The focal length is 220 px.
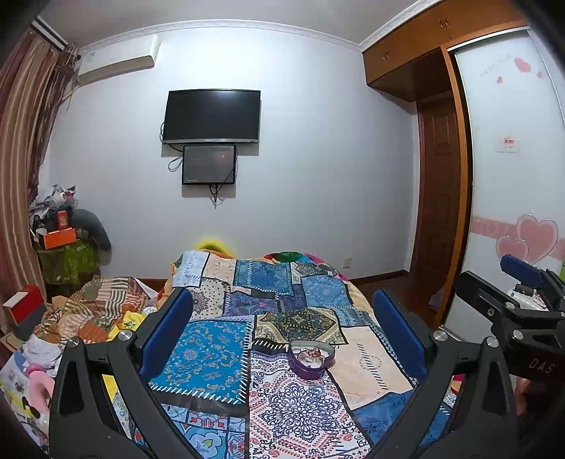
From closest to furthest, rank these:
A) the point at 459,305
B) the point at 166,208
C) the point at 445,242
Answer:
the point at 459,305 → the point at 166,208 → the point at 445,242

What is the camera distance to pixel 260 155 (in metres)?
1.60

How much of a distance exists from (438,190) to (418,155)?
476 millimetres

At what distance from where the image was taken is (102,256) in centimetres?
136.3

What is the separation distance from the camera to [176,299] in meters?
0.09

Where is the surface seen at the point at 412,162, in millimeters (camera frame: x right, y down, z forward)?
(1423, -710, 2001)

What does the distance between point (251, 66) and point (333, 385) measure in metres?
1.99

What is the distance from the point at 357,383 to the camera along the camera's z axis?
32.9 centimetres

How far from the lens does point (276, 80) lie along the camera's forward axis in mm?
1500

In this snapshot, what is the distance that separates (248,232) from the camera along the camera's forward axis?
5.546 feet

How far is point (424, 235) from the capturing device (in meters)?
1.91

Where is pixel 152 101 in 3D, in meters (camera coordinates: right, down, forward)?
(-1.039, -1.001, 1.275)

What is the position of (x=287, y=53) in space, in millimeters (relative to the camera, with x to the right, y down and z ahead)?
(45, -1536, 1465)

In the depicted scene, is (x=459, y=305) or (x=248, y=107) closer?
(x=459, y=305)

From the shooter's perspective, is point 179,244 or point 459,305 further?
point 179,244

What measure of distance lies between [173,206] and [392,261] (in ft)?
7.26

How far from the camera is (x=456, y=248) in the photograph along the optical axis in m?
1.00

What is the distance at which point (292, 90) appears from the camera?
5.084 ft

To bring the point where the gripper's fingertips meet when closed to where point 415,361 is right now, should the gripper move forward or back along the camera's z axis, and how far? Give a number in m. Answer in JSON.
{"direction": "back", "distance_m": 0.069}

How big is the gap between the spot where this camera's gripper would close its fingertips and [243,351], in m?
0.37

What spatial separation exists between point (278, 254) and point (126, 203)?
1285mm

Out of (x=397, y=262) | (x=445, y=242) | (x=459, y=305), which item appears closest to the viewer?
(x=459, y=305)

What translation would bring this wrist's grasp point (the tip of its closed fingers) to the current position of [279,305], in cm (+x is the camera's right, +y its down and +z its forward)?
(-1.2, 22.0, 54.5)

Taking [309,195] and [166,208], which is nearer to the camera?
[166,208]

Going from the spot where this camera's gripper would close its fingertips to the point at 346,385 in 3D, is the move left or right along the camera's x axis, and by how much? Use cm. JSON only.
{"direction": "right", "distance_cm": 11.9}

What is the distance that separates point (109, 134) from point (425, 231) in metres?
3.07

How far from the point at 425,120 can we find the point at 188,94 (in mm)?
2283
